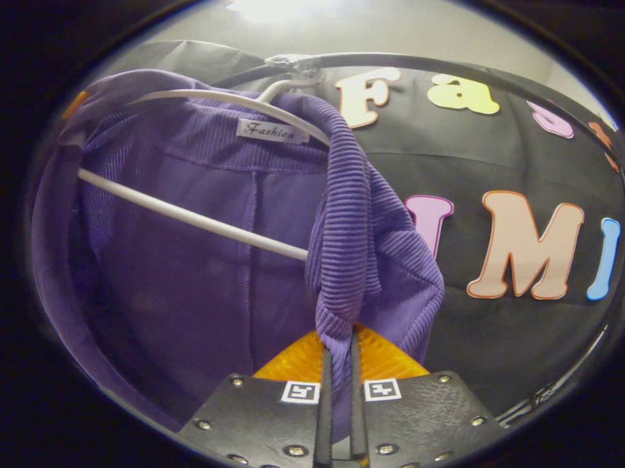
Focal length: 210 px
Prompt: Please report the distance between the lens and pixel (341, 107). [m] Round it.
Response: Roughly 0.61 m

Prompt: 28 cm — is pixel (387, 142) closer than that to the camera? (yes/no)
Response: No

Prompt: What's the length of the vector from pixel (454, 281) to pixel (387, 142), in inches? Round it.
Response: Roughly 18 in

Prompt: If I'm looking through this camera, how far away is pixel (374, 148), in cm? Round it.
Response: Roughly 52 cm

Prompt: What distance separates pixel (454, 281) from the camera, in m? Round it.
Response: Roughly 0.41 m

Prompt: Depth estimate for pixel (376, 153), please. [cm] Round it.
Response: Roughly 52 cm

